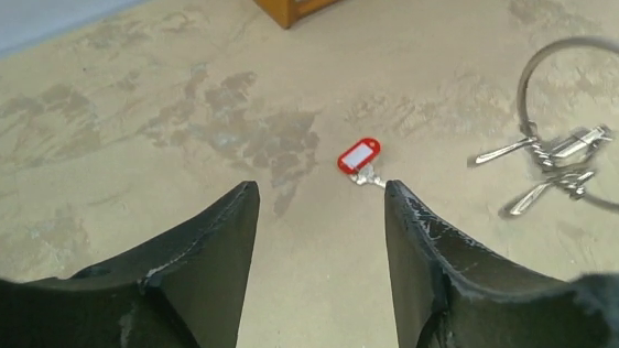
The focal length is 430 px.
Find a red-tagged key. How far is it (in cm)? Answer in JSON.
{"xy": [367, 148], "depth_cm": 41.3}
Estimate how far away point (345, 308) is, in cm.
32.8
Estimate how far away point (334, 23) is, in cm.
52.5
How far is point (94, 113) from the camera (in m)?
0.426
